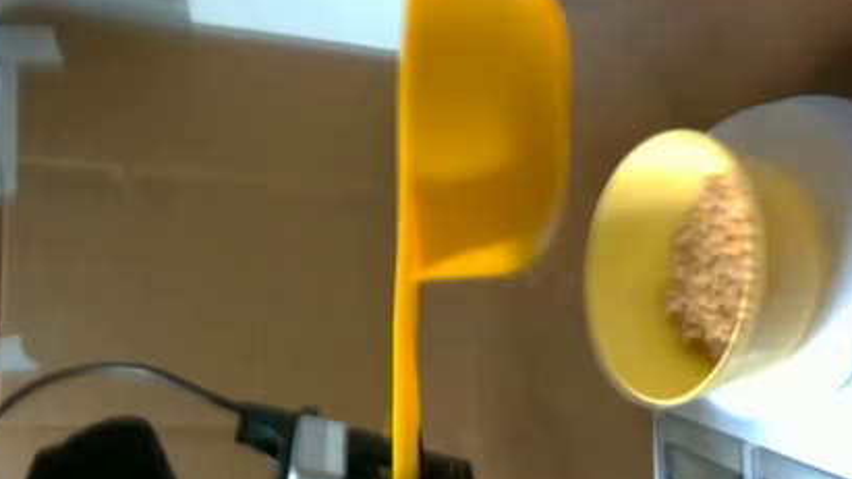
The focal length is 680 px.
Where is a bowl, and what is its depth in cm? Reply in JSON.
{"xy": [664, 372], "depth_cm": 31.5}
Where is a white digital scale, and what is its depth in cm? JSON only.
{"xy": [799, 465], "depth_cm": 29.0}
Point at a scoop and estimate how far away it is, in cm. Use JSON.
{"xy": [471, 127], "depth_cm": 10.9}
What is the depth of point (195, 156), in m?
1.005
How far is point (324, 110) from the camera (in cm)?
104.4
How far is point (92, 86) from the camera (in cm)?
97.1
